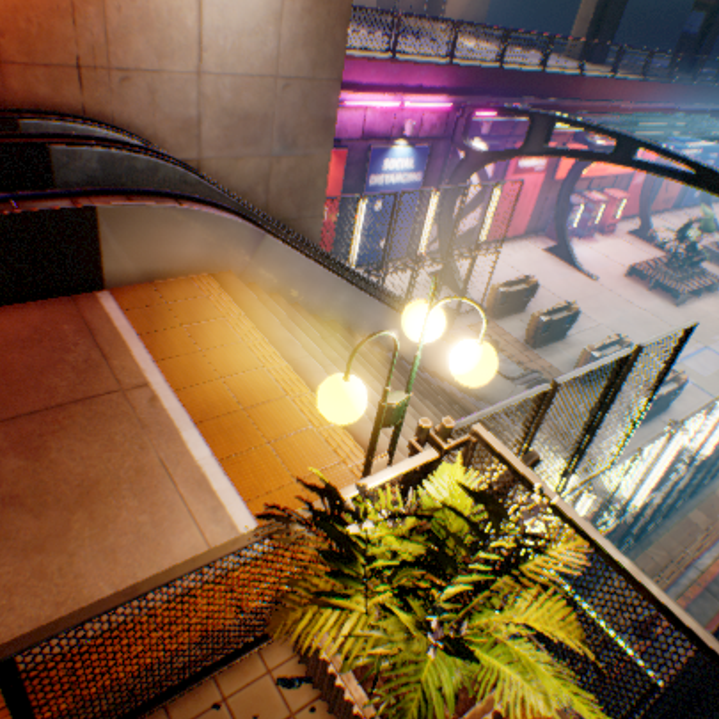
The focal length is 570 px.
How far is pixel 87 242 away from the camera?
6160 millimetres

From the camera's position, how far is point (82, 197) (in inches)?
243

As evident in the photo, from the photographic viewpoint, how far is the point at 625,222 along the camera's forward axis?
30869 millimetres

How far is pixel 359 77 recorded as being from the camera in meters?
16.6

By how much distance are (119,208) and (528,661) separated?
5.68m

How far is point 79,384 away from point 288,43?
818 centimetres

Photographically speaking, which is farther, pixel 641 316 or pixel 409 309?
pixel 641 316

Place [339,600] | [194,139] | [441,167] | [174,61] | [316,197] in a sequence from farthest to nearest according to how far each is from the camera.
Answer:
[441,167], [316,197], [194,139], [174,61], [339,600]

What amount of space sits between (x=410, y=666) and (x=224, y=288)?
5266mm

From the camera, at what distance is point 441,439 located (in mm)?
3789

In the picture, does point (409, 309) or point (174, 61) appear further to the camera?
point (174, 61)

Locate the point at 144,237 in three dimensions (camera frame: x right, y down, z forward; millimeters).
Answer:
(-2406, -1394, 6481)

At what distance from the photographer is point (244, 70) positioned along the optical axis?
10405 millimetres

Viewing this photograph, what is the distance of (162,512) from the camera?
14.4ft

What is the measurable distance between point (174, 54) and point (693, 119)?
66.0ft

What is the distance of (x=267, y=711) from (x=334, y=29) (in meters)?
11.3

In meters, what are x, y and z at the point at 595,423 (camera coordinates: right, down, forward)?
(2.57, 0.68, 6.08)

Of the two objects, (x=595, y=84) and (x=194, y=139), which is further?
(x=595, y=84)

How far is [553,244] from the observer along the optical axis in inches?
1044

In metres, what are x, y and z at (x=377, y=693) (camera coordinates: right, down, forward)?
(0.10, 1.84, 3.20)

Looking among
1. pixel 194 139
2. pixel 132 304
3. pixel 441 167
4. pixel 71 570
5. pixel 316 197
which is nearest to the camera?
pixel 71 570

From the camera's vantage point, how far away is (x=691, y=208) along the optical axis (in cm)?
3537

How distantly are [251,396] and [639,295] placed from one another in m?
22.4
